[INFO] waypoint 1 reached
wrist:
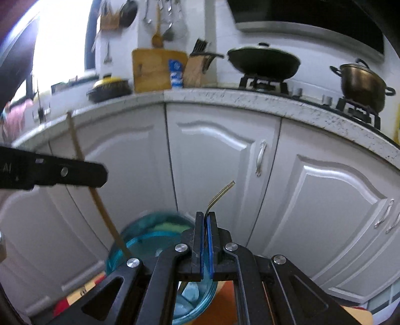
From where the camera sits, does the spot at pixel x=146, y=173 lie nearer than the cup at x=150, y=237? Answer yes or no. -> No
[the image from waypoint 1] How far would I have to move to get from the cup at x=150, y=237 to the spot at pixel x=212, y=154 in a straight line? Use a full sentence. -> The actual distance between the cup at x=150, y=237 and the spot at pixel x=212, y=154 is close to 40.5 cm.
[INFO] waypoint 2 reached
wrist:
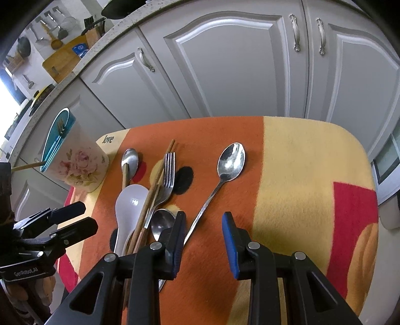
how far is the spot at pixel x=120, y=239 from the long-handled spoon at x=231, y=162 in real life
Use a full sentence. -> The distance of the long-handled spoon at x=231, y=162 from the spot at pixel x=120, y=239 is about 15.8 cm.
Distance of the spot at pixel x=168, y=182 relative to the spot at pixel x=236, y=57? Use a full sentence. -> Going straight from the spot at pixel x=236, y=57 to the spot at pixel x=168, y=182 covers 38.4 cm.
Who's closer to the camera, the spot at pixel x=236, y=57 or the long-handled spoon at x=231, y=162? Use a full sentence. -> Between the spot at pixel x=236, y=57 and the long-handled spoon at x=231, y=162, the one that comes first in depth is the long-handled spoon at x=231, y=162.
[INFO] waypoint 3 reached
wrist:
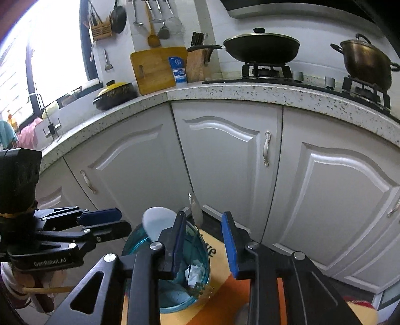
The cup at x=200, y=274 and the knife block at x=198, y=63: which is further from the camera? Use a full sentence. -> Between the cup at x=200, y=274 and the knife block at x=198, y=63, the one lying at greater depth is the knife block.
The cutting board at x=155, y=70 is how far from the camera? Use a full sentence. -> The distance from the camera to the cutting board at x=155, y=70 is 70.0 cm.
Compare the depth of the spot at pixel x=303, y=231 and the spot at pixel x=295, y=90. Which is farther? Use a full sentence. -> When the spot at pixel x=303, y=231 and the spot at pixel x=295, y=90 are compared by camera distance, the farther is the spot at pixel x=303, y=231.
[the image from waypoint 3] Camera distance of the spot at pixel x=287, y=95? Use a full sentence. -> The camera is separated from the spot at pixel x=287, y=95 by 25.8 cm.
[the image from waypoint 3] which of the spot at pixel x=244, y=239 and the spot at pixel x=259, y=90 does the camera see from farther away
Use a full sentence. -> Depth comparison of the spot at pixel x=244, y=239 and the spot at pixel x=259, y=90: the farther is the spot at pixel x=259, y=90.
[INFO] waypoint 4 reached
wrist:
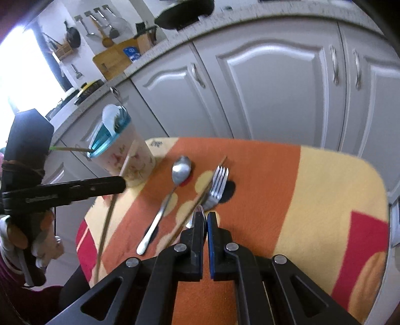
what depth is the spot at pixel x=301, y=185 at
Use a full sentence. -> The distance from the camera to the spot at pixel x=301, y=185 is 16.6 cm.
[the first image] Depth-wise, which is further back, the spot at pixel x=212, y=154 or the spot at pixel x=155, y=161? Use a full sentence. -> Of the spot at pixel x=212, y=154 and the spot at pixel x=155, y=161, the camera is farther from the spot at pixel x=155, y=161.
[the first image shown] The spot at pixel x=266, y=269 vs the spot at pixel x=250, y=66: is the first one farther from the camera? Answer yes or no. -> No
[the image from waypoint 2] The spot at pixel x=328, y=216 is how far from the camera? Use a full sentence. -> The camera sees the spot at pixel x=328, y=216 at a depth of 10.7 cm.
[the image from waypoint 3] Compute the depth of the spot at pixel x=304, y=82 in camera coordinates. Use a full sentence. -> Relative to the camera, the spot at pixel x=304, y=82 sits at a depth of 30.1 cm.
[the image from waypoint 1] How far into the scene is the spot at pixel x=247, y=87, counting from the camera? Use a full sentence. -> From where the picture was taken, the spot at pixel x=247, y=87 is about 62.0 cm away.
